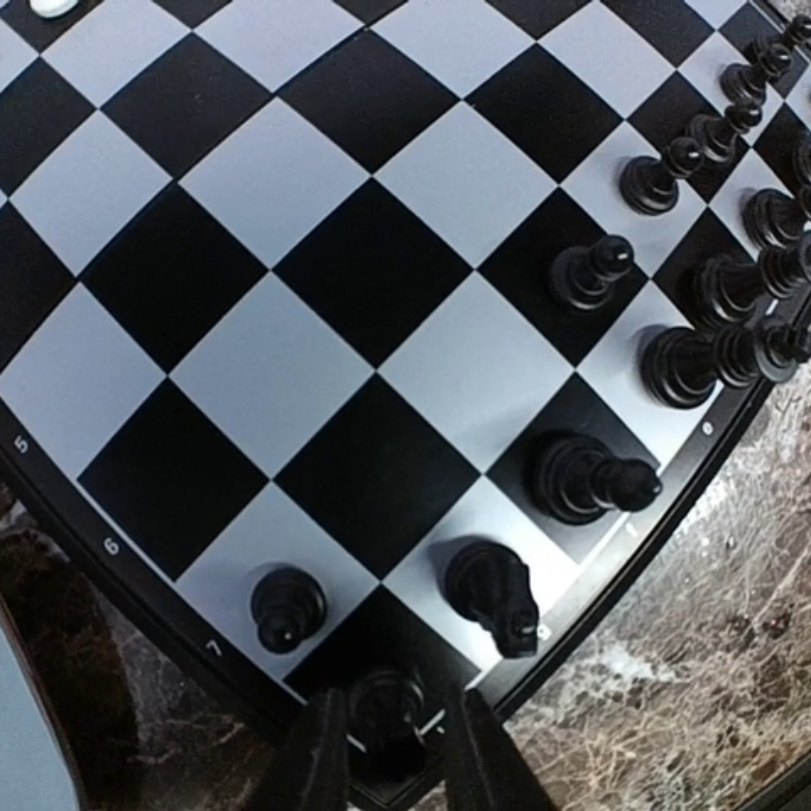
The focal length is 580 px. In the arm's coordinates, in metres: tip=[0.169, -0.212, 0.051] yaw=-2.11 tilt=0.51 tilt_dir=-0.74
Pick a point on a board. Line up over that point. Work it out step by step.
Board: pixel (212, 261)
Going straight down, the gripper lands at: (382, 667)
Offset right in the image ~ -0.035 m
Offset up in the image ~ 0.088 m
Image right, in the arm's axes = (cos(yaw), sin(yaw)) = (cos(-2.11), sin(-2.11)) = (-0.513, -0.858)
Image up, in the arm's axes = (-sin(yaw), cos(yaw)) = (0.858, -0.513)
Move = offset right * image right + offset up * image up = -0.035 * (-0.513, -0.858) + 0.088 * (0.858, -0.513) = (0.093, -0.015) m
Target = tip + move = (0.169, -0.212) + (0.093, -0.015) = (0.262, -0.227) m
Length of the move = sqrt(0.093**2 + (-0.015)**2) = 0.094 m
Lined up before the move (within 0.02 m)? 0.094 >= 0.02, so no
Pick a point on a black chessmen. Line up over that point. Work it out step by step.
Black chessmen: pixel (578, 482)
Going straight down, the gripper lands at: (382, 667)
Offset right in the image ~ 0.039 m
Offset up in the image ~ 0.040 m
Image right, in the arm's axes = (cos(yaw), sin(yaw)) = (cos(-2.11), sin(-2.11)) = (-0.513, -0.858)
Image up, in the arm's axes = (-sin(yaw), cos(yaw)) = (0.858, -0.513)
Move = offset right * image right + offset up * image up = 0.039 * (-0.513, -0.858) + 0.040 * (0.858, -0.513) = (0.014, -0.054) m
Target = tip + move = (0.169, -0.212) + (0.014, -0.054) = (0.183, -0.266) m
Length of the move = sqrt(0.014**2 + (-0.054)**2) = 0.056 m
Lined up before the move (within 0.02 m)? 0.056 >= 0.02, so no
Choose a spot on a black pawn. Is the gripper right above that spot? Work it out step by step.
Black pawn: pixel (651, 181)
Going straight down, the gripper lands at: (382, 667)
Offset right in the image ~ 0.065 m
Offset up in the image ~ 0.109 m
Image right, in the arm's axes = (cos(yaw), sin(yaw)) = (cos(-2.11), sin(-2.11)) = (-0.513, -0.858)
Image up, in the arm's axes = (-sin(yaw), cos(yaw)) = (0.858, -0.513)
Move = offset right * image right + offset up * image up = 0.065 * (-0.513, -0.858) + 0.109 * (0.858, -0.513) = (0.060, -0.112) m
Target = tip + move = (0.169, -0.212) + (0.060, -0.112) = (0.229, -0.324) m
Length of the move = sqrt(0.060**2 + (-0.112)**2) = 0.127 m
Lined up (within 0.02 m)? 0.127 >= 0.02, so no
